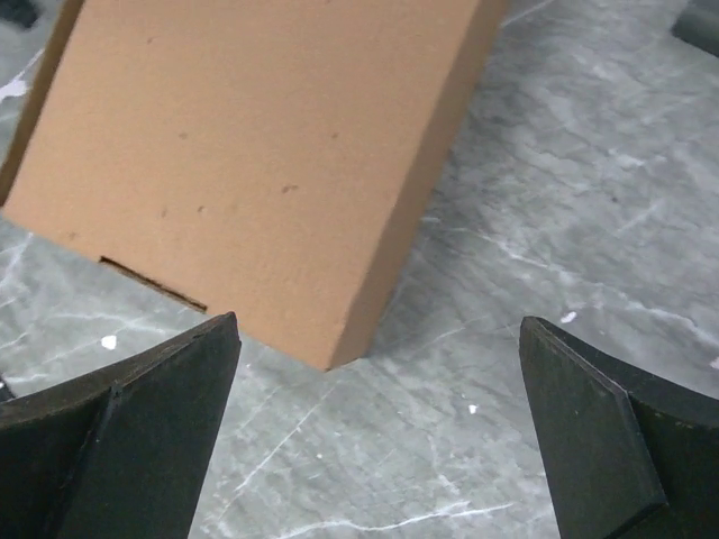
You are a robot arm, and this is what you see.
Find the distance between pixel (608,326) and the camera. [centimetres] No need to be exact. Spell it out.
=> Twenty-three centimetres
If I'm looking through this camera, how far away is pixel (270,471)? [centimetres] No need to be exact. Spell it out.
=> Twenty-eight centimetres
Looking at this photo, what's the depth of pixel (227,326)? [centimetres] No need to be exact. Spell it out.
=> Fourteen centimetres
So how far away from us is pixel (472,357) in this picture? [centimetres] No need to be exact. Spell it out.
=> Twenty-five centimetres
